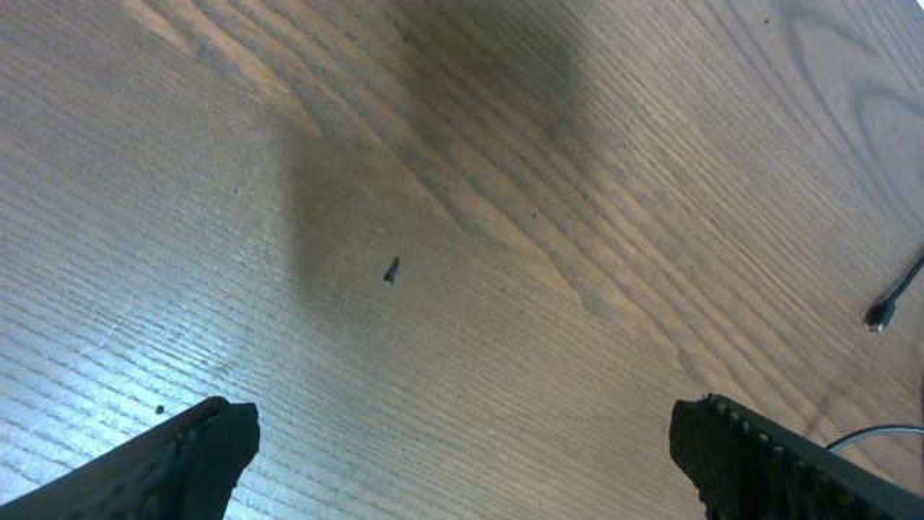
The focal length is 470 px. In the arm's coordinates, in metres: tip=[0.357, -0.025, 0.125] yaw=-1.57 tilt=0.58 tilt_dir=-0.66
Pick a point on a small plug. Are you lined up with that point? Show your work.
Small plug: at (881, 315)
Spot straight below the gripper: (356, 330)
Offset right in the picture: about 0.389 m
Offset up in the picture: about -0.007 m (measured parallel to the ground, though from here the point appears above the landing spot)
Picture right, in the arm's axes = (cos(yaw), sin(yaw)) = (cos(-1.57), sin(-1.57)) = (0.001, -1.000)
Picture up, in the arm's axes = (-sin(yaw), cos(yaw)) = (1.000, 0.001)
Move = offset right * picture right + offset up * picture up = 0.389 * (0.001, -1.000) + (-0.007) * (1.000, 0.001) = (-0.007, -0.389) m
Goal = tip + move = (0.357, -0.025) + (-0.007, -0.389) = (0.350, -0.414) m
Length of the move = sqrt((-0.007)^2 + (-0.389)^2) = 0.389 m
Lined up (within 0.02 m)? 0.389 >= 0.02, so no
